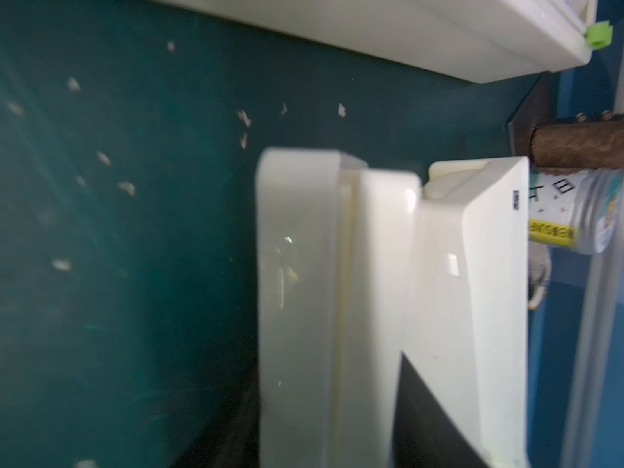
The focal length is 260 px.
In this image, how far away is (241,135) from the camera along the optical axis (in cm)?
11.7

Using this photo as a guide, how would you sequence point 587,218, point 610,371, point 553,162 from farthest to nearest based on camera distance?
point 610,371, point 553,162, point 587,218

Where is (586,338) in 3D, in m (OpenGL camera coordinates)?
(0.452, -0.160, -0.420)

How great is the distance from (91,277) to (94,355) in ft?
0.089

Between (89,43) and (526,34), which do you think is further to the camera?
(526,34)

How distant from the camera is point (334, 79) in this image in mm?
141

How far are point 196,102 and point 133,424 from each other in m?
0.122

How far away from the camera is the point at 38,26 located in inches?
3.13

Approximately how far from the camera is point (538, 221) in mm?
283

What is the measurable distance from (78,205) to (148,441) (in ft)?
0.304

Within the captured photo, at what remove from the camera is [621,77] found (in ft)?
1.089

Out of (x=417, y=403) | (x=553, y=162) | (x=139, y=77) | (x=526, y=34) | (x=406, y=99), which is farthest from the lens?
(x=553, y=162)

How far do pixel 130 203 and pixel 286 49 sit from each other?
0.092 m

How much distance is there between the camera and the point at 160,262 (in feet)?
0.346

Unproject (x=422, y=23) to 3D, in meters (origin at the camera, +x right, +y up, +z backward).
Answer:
(0.048, 0.085, -0.108)

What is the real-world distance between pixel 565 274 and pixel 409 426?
1.781 ft

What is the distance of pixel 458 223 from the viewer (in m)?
0.118

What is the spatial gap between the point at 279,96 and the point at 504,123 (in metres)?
0.299

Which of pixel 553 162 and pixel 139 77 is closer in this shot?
pixel 139 77

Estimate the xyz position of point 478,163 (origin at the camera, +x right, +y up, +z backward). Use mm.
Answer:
(115, 45, -174)

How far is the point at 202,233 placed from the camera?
0.113 m

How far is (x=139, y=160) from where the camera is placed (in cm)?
9.7

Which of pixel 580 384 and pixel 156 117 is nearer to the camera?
pixel 156 117
